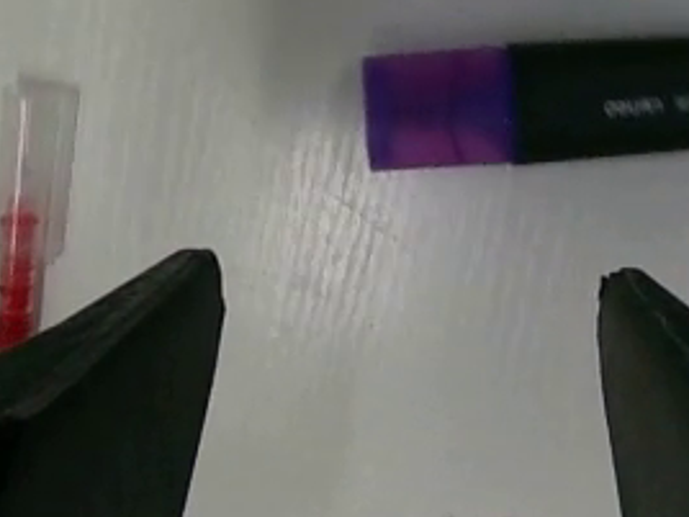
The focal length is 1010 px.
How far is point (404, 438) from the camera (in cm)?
26.0
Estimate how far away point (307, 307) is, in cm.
24.9
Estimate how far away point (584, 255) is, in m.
0.24
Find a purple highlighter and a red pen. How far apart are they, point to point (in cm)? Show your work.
Purple highlighter: at (515, 104), depth ≈ 21.6 cm
Red pen: at (42, 109), depth ≈ 23.4 cm
Gap across the image ≈ 10.8 cm
Depth gap = 23.4 − 21.6 = 1.8 cm
Distance = √(gap across the image² + depth gap²) = √(10.8² + 1.8²) = 10.9 cm
